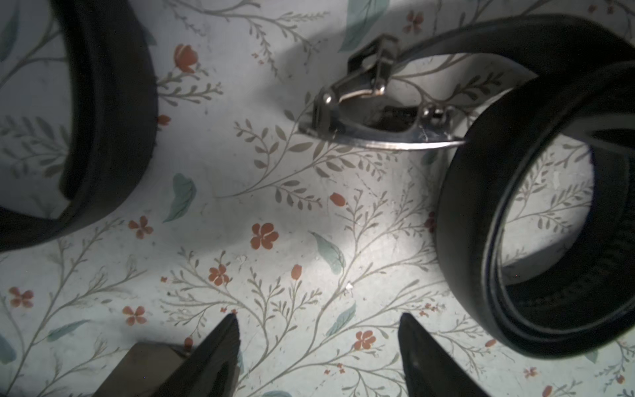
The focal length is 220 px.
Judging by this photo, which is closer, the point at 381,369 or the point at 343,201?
the point at 343,201

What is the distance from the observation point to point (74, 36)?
77mm

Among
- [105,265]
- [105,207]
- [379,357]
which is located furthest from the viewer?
[379,357]

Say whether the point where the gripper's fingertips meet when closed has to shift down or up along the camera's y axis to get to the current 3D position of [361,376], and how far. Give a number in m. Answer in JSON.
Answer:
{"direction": "down", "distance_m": 0.068}

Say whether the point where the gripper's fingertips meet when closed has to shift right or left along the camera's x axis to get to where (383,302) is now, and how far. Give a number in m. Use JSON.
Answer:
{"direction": "right", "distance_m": 0.043}

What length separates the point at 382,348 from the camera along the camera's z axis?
15.3cm

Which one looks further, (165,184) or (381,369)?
(381,369)

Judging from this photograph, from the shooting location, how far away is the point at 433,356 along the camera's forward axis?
7.0 centimetres

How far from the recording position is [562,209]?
0.458 ft

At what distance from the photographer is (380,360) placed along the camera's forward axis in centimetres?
15.6

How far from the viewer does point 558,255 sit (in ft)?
0.48

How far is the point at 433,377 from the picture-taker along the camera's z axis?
6.8cm

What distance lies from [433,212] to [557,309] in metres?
0.09

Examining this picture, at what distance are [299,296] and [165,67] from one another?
0.14m

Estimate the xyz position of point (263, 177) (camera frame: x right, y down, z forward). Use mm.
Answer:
(-30, -10, 123)

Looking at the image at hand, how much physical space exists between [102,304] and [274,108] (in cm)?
15.0

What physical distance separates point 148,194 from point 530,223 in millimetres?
229

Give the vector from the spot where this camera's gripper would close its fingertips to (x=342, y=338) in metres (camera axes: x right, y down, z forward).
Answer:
(0.017, 0.038, 0.054)

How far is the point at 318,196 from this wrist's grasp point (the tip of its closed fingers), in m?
0.06

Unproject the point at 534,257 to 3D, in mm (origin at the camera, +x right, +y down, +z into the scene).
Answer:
(143, 37, 146)

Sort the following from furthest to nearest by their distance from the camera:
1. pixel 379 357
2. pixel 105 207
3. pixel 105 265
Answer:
pixel 379 357 > pixel 105 265 > pixel 105 207

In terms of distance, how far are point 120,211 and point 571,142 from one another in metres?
0.26

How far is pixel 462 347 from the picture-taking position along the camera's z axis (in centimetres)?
15.8

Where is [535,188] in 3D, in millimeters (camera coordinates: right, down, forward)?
(133, -5, 135)

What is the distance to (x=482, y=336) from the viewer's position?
0.514 ft

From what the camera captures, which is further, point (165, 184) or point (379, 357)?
point (379, 357)

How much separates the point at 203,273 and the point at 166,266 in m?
0.02
